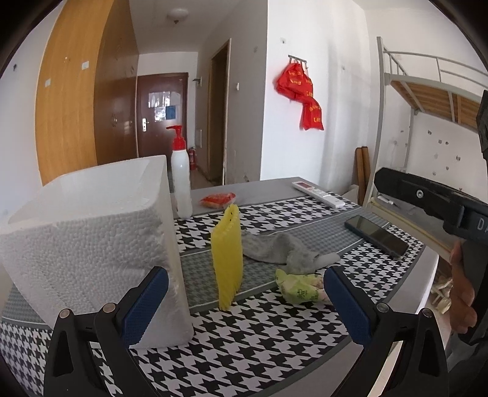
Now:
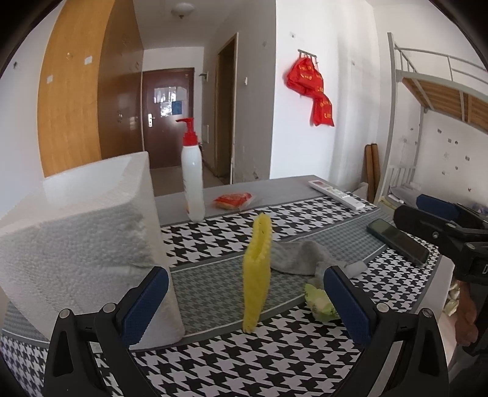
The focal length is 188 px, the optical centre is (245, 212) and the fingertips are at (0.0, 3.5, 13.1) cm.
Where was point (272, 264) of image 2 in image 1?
[248, 253]
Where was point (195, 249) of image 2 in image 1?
[182, 241]
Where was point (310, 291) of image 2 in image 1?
[280, 275]
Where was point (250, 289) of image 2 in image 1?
[221, 271]
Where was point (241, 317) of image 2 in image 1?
[218, 297]
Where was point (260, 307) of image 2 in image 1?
[234, 288]
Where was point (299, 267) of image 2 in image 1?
[273, 256]
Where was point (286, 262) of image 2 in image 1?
[261, 252]
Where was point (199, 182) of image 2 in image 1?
[187, 183]
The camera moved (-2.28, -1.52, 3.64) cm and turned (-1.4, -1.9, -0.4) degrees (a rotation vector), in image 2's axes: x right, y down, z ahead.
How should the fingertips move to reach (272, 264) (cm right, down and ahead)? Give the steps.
Same point in image 1: (248, 253)
Lens distortion: small
Corrected for the turn = (248, 253) rotated by (1.4, 1.9, 0.4) degrees = (254, 248)
Parallax in x = 254 - 272 = -18 px
Pixels from centre = 254 - 245 = 9 px
Depth = (focal length * move right - pixels from centre * move ahead) / parallax = (188 * (-2.28) - 9 * 3.64) / (-18) = (-428.64 - 32.76) / (-18) = -461.4 / (-18) = 25.6 cm
Right of the camera ~ 3.8 cm
Down from the camera ~ 7.3 cm
From the fingertips = (right, down, depth) - fingertips = (3.8, 7.3, 25.6) - (0.0, 3.5, 13.1) = (3.8, 3.8, 12.5) cm
Between the fingers? no
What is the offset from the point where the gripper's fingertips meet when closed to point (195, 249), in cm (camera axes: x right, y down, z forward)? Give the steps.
Same point in image 1: (182, 241)
Lens distortion: small
Corrected for the turn = (182, 241) rotated by (1.4, 1.9, 0.4) degrees = (189, 236)
Parallax in y = 236 - 249 = -13 px
Pixels from centre = 236 - 212 = 24 px
Depth = (focal length * move down - pixels from centre * move ahead) / parallax = (188 * (-1.52) - 24 * 3.64) / (-13) = (-285.76 - 87.36) / (-13) = -373.12 / (-13) = 28.7 cm
Right of the camera ~ -8.0 cm
Down from the camera ~ 5.8 cm
From the fingertips = (right, down, depth) - fingertips = (-8.0, 5.8, 28.7) - (0.0, 3.5, 13.1) = (-8.0, 2.3, 15.6) cm
Between the fingers? no
